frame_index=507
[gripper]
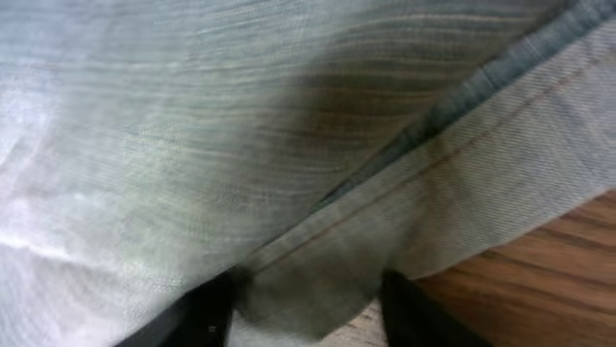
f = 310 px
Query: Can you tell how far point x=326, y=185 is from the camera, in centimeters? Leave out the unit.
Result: 9.8
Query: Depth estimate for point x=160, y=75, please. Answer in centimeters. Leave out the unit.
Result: 11.0
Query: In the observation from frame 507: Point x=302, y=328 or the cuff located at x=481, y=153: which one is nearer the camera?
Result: cuff located at x=481, y=153
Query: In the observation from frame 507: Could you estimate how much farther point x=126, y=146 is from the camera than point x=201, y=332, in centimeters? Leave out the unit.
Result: 4.8
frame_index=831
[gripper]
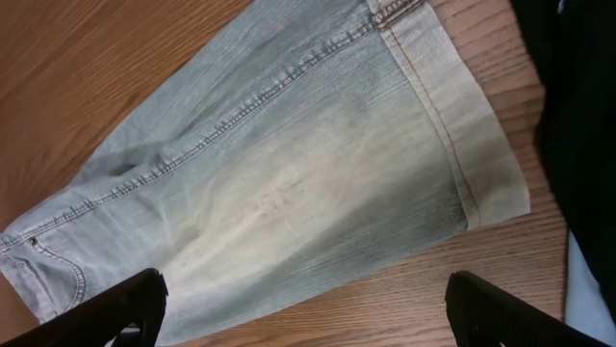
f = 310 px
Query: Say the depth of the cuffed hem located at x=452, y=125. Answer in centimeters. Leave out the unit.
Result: 21.5
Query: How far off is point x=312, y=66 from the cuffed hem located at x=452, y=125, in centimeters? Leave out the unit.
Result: 11.1
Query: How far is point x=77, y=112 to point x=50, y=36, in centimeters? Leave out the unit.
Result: 9.2
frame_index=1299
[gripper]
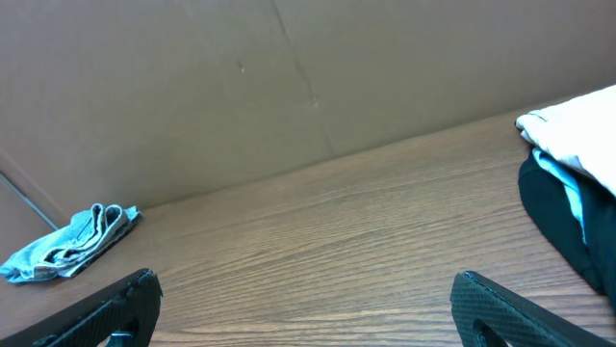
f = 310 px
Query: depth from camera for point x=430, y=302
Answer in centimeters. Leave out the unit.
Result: 28.7
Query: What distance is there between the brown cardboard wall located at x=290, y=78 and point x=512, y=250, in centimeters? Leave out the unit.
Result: 43.4
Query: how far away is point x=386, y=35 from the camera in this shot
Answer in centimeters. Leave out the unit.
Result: 51.5
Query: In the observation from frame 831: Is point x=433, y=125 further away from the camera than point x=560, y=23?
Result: Yes
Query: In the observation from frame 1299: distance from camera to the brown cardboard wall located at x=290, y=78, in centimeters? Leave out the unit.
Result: 57.4
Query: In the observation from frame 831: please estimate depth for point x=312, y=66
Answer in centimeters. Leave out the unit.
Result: 24.1
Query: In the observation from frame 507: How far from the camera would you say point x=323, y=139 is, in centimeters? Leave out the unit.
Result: 9.6
